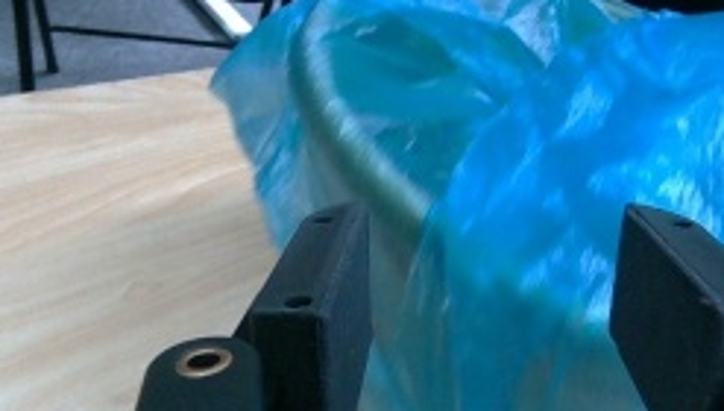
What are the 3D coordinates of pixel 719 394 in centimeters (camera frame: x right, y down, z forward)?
(4.3, 2.3, 7.0)

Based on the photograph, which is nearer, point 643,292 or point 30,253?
point 643,292

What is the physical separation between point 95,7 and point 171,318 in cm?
159.5

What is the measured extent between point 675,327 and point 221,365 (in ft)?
0.188

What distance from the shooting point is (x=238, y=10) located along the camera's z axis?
6.070ft

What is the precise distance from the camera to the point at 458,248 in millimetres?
138

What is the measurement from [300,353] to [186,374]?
0.042ft

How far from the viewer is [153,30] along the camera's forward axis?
1709 mm

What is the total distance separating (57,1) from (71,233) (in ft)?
5.041

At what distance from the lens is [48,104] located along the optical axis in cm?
46.0

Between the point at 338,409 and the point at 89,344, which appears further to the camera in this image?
the point at 89,344

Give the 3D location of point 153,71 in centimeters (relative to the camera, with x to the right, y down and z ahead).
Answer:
(-48.9, -31.6, 160.1)

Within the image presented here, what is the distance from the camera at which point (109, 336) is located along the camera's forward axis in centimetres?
33.2

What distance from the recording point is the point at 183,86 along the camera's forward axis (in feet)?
1.685

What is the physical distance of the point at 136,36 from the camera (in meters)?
1.487

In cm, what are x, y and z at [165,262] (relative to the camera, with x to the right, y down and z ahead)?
(-11.0, 3.3, 37.6)

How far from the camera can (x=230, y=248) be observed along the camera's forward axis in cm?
39.5

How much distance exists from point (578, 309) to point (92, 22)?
5.776 feet

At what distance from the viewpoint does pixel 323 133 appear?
170 millimetres

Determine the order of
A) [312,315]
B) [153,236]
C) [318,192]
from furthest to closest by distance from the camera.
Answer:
[153,236]
[318,192]
[312,315]

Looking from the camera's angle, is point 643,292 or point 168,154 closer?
point 643,292

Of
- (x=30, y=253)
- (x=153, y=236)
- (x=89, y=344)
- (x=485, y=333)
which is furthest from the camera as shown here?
(x=153, y=236)

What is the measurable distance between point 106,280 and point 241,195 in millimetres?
106
